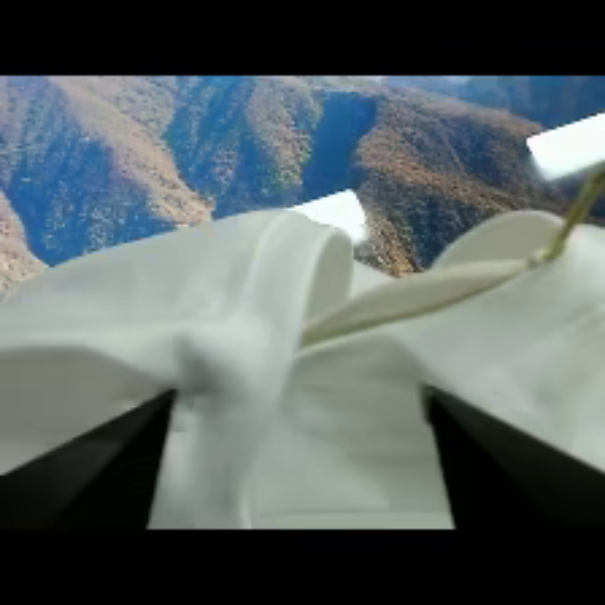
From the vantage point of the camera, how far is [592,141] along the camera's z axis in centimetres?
76.7

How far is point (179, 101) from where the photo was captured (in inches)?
26.56

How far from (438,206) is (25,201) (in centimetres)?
41.9

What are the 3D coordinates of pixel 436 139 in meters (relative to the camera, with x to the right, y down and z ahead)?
(0.173, -0.194, 0.725)

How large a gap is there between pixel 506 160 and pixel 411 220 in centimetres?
14.7

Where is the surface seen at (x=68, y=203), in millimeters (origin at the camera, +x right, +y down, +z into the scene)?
(-203, -104, 618)

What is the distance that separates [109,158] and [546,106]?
0.510m

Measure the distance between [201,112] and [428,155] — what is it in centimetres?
25.1

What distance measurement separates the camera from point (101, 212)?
622 millimetres

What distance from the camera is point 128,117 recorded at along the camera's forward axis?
65.8cm

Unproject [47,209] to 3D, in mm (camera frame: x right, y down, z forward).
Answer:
(-221, -98, 612)

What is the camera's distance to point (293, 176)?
2.214ft

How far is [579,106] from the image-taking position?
779 millimetres

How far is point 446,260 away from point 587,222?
0.657 ft

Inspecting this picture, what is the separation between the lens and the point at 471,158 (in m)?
0.727

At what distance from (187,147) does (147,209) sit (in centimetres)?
8.2

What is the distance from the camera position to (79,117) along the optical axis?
64.7cm

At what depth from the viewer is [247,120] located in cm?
68.4
